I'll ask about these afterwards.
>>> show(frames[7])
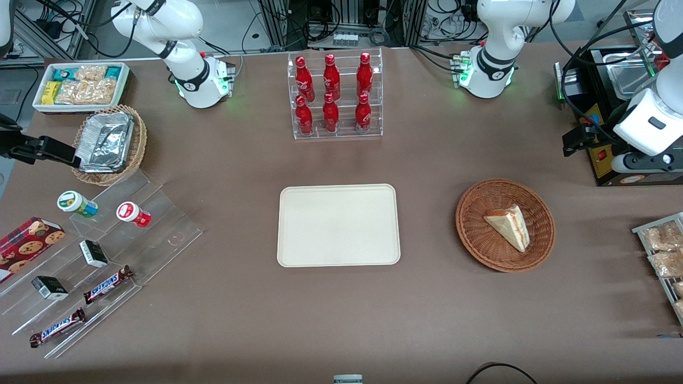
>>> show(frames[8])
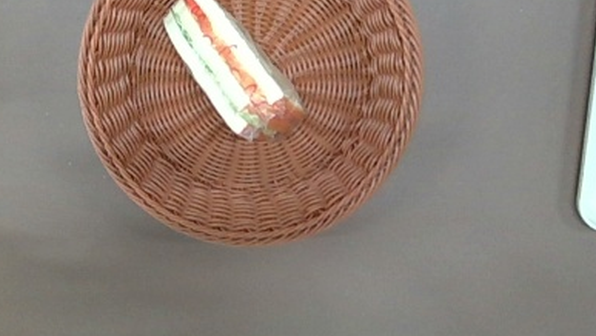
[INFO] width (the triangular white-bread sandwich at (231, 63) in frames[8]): 0.055m
